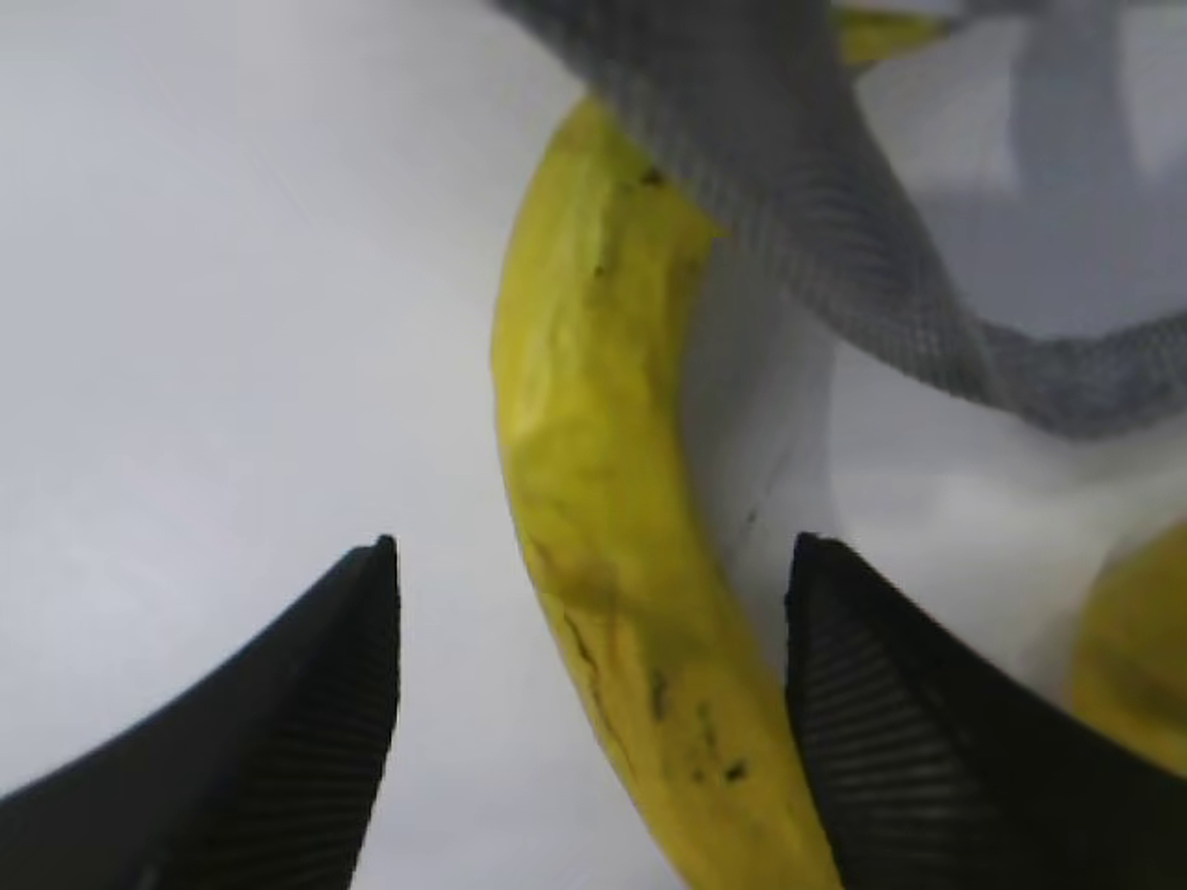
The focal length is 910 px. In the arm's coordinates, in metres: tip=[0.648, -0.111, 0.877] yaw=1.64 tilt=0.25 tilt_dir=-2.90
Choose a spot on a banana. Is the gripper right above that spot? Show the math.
Banana: pixel (612, 594)
Going straight down, the gripper lands at: (592, 548)
Gap right in the image ≈ 0.004 m
Gap up in the image ≈ -0.007 m
Image right, in the arm's axes = (cos(yaw), sin(yaw)) = (cos(1.64), sin(1.64)) = (-0.069, 0.998)
Image up, in the arm's axes = (-sin(yaw), cos(yaw)) = (-0.998, -0.069)
Move = gap right × image right + gap up × image up = 0.004 × (-0.069, 0.998) + (-0.007) × (-0.998, -0.069) = (0.007, 0.004) m
Target = tip + move = (0.648, -0.111) + (0.007, 0.004) = (0.655, -0.107) m
Distance to move = √(0.007² + 0.004²) = 0.008 m
Lined up (within 0.02 m)? 0.008 < 0.02, so yes
